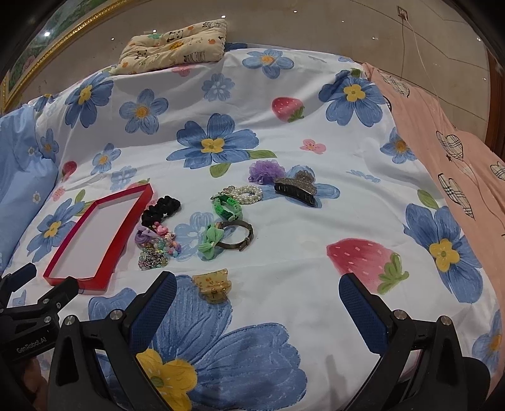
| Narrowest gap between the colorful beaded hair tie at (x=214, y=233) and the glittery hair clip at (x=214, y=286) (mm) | 50 |
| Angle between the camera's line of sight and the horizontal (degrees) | 35 |
